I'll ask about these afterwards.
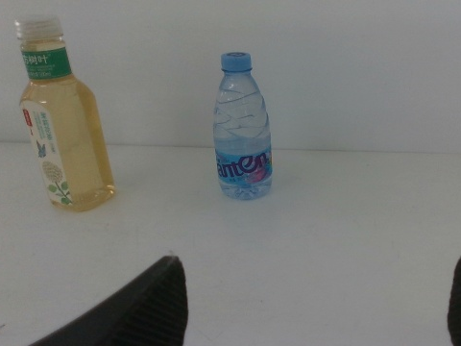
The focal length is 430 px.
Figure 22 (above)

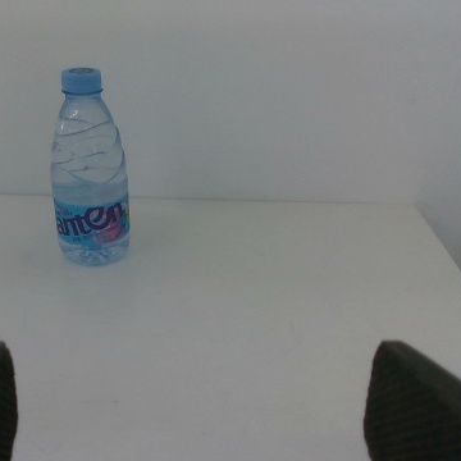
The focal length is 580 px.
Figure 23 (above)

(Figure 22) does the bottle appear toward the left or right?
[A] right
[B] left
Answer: [B]
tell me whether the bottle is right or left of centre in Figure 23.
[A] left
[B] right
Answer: [A]
